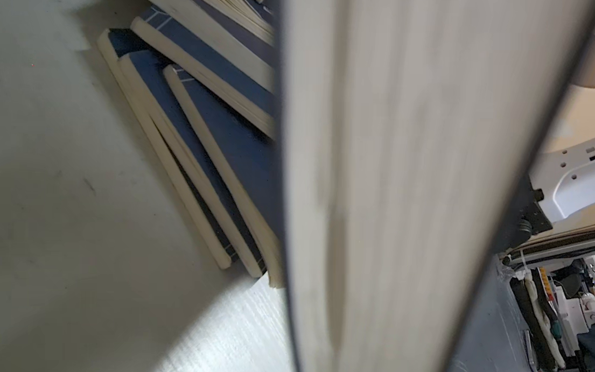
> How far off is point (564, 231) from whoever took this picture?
661 millimeters
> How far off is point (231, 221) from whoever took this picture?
211 millimeters
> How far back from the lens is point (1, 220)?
160 millimeters
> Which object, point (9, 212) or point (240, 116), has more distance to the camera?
point (240, 116)
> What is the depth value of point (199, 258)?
213 millimeters
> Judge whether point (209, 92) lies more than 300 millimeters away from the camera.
no
